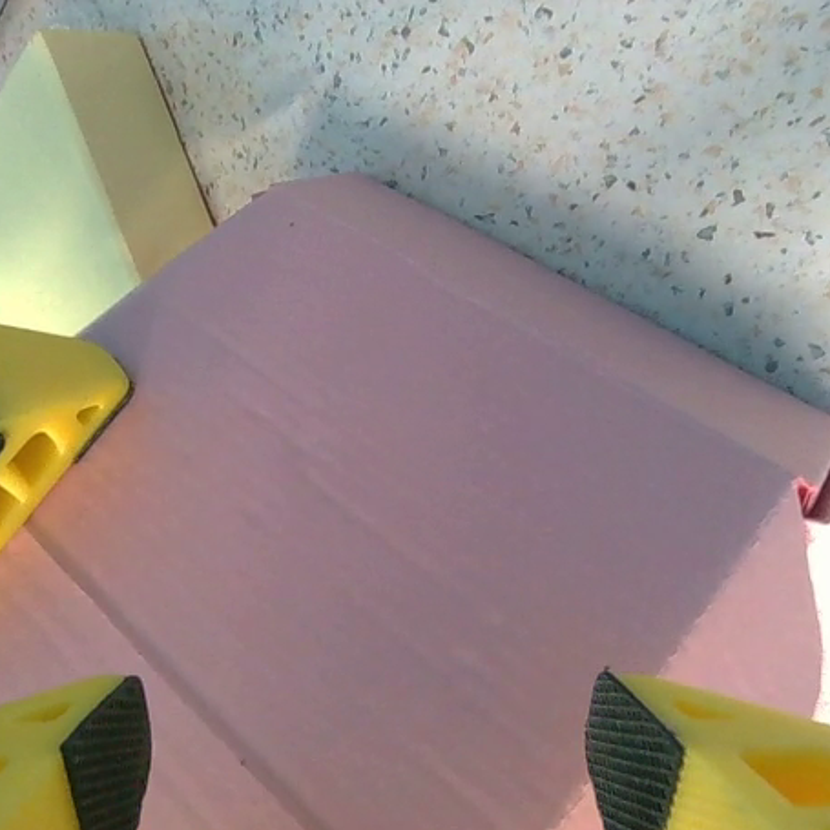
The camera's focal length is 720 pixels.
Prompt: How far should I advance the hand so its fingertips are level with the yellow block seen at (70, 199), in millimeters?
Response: Approximately 209 millimeters

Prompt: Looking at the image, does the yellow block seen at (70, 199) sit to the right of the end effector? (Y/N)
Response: N

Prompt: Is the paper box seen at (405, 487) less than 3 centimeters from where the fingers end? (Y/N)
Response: N

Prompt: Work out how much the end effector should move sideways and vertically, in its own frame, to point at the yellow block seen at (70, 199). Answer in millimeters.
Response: Left: 110 millimeters, then up: 37 millimeters

